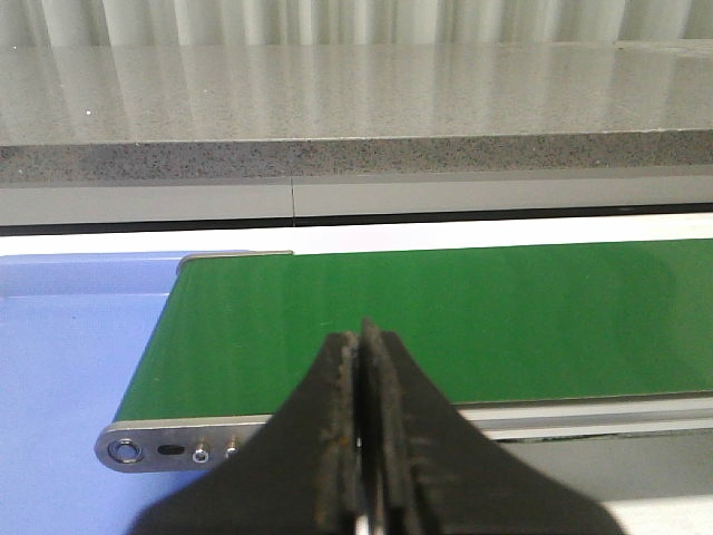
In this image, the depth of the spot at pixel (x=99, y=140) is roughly 53.7 centimeters.
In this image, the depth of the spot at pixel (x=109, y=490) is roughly 29.9 centimeters.
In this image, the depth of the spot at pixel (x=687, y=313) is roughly 32.0 centimeters.
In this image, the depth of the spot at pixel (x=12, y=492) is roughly 30.0 centimeters.
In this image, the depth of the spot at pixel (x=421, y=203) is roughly 59.3 centimeters.
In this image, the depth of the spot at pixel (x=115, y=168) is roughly 54.6 centimeters.
